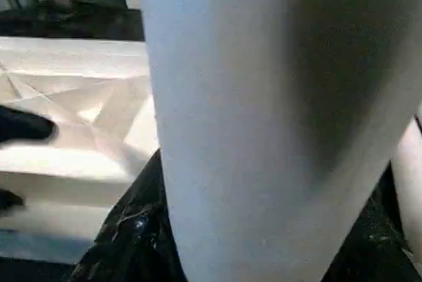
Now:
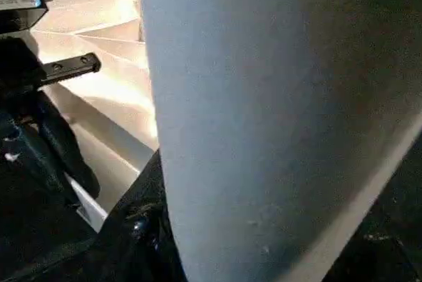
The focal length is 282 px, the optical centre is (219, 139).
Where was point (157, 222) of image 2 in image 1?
on the gripper
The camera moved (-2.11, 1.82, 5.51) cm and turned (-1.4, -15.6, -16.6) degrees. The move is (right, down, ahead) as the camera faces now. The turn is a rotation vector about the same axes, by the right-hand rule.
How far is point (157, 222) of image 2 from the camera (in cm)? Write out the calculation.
In image 1: it moves with the camera, so can't triangulate
Depth ~ 7.1 cm
